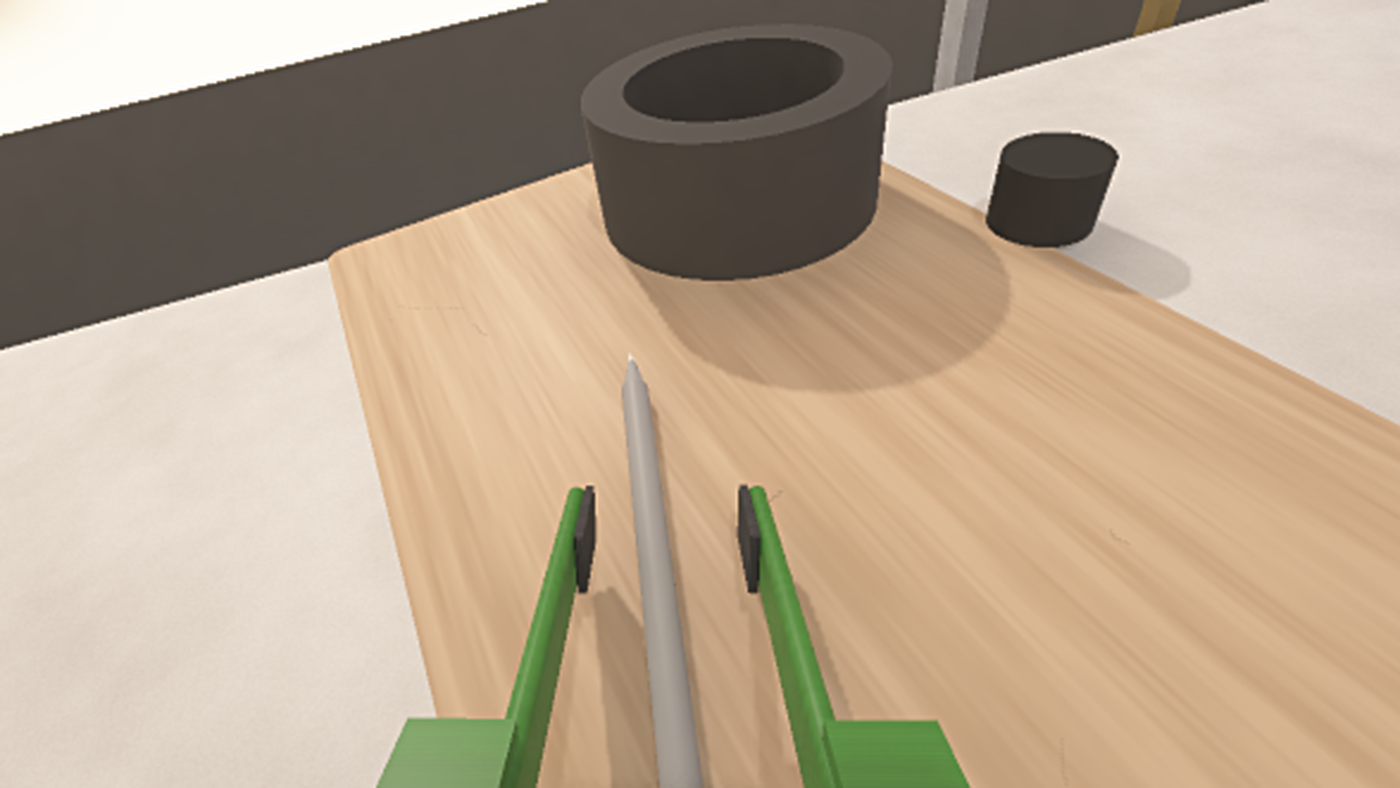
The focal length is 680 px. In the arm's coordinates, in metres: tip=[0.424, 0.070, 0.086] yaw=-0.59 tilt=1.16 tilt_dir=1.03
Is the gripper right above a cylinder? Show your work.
Cylinder: at (1051, 189)
Spot straight below the gripper: (671, 539)
Offset right in the image ≈ 0.121 m
Offset up in the image ≈ 0.104 m
Image right, in the arm's axes = (cos(yaw), sin(yaw)) = (cos(-0.59), sin(-0.59)) = (0.831, -0.556)
Image up, in the arm's axes = (-sin(yaw), cos(yaw)) = (0.556, 0.831)
Move = offset right × image right + offset up × image up = 0.121 × (0.831, -0.556) + 0.104 × (0.556, 0.831) = (0.158, 0.019) m
Goal = tip + move = (0.424, 0.070) + (0.158, 0.019) = (0.582, 0.089) m
Length of the move = √(0.158² + 0.019²) = 0.159 m
Lined up (within 0.02 m)? 0.159 ≥ 0.02, so no
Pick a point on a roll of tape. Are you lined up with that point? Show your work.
Roll of tape: at (739, 170)
Spot straight below the gripper: (671, 539)
Offset right in the image ≈ 0.027 m
Offset up in the image ≈ 0.105 m
Image right, in the arm's axes = (cos(yaw), sin(yaw)) = (cos(-0.59), sin(-0.59)) = (0.831, -0.556)
Image up, in the arm's axes = (-sin(yaw), cos(yaw)) = (0.556, 0.831)
Move = offset right × image right + offset up × image up = 0.027 × (0.831, -0.556) + 0.105 × (0.556, 0.831) = (0.081, 0.072) m
Goal = tip + move = (0.424, 0.070) + (0.081, 0.072) = (0.505, 0.142) m
Length of the move = √(0.081² + 0.072²) = 0.108 m
Lined up (within 0.02 m)? 0.108 ≥ 0.02, so no
